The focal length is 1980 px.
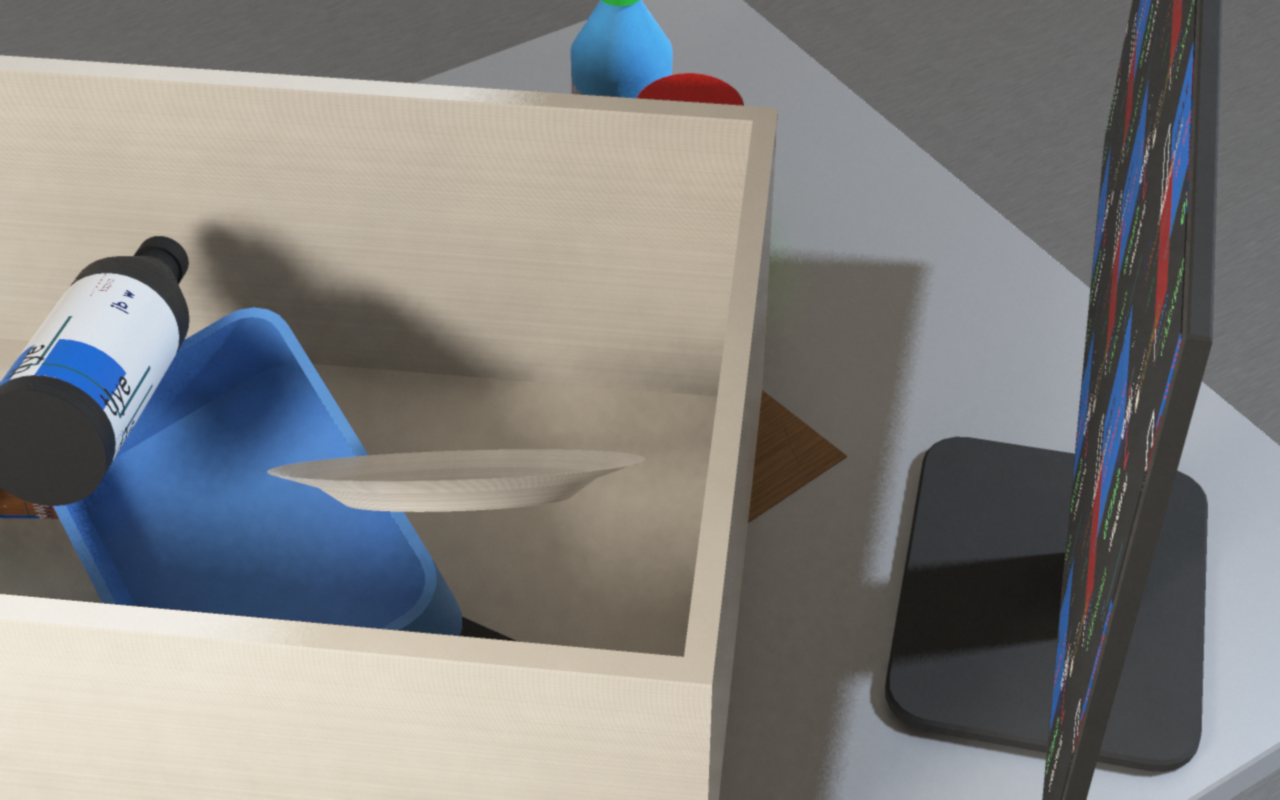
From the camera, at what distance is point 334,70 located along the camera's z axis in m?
2.709

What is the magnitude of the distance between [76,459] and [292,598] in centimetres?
16.6

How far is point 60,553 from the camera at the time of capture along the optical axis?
3.811ft

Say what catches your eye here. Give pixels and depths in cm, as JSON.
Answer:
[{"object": "monitor", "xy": [1122, 479], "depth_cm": 74.7}]

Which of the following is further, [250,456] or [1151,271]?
[250,456]

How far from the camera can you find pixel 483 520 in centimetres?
117.9

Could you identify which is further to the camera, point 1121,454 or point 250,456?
point 250,456

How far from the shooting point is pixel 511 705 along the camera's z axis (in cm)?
85.2

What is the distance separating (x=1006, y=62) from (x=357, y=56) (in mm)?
892

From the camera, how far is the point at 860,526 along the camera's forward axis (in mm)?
1178

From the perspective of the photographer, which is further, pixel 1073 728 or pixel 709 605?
pixel 709 605

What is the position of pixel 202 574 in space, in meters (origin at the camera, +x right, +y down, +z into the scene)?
(-0.244, 0.097, 1.107)

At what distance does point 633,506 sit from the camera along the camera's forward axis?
1.186 meters

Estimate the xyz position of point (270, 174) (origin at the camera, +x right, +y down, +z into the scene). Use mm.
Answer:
(-217, -133, 1166)

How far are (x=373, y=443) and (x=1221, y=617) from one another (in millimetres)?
514

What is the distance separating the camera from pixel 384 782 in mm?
905

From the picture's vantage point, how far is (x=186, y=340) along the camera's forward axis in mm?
1114

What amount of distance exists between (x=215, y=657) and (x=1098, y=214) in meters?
0.606
